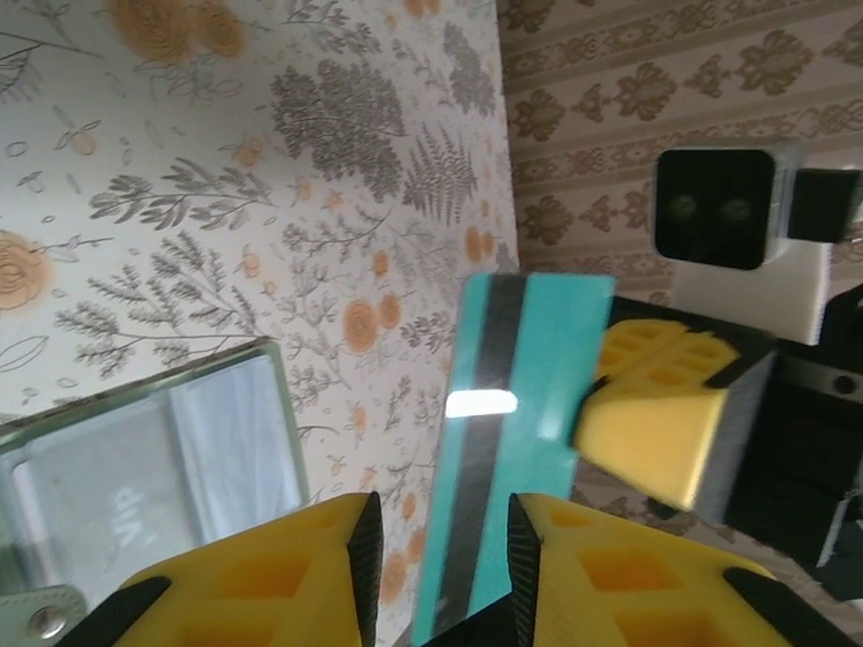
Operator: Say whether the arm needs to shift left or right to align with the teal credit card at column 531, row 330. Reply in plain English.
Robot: Relative to the gripper, the teal credit card at column 531, row 330 is on the right.
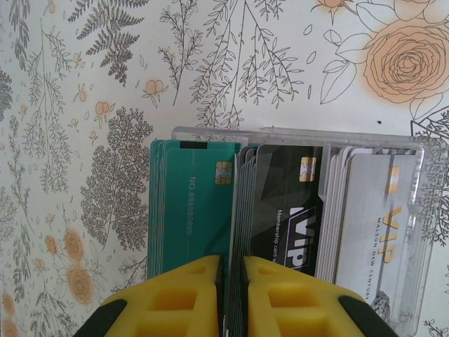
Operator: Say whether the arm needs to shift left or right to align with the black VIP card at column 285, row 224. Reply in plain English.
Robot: Relative to the gripper, the black VIP card at column 285, row 224 is on the right.
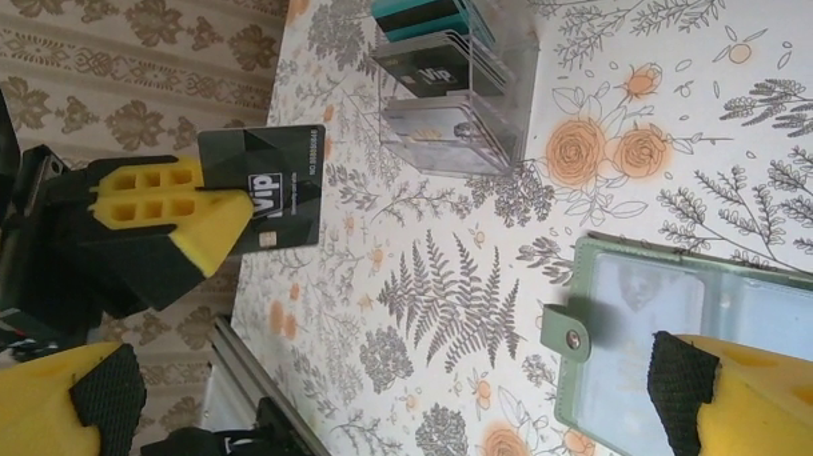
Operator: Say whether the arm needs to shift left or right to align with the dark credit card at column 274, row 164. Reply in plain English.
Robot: Relative to the gripper, the dark credit card at column 274, row 164 is on the left.
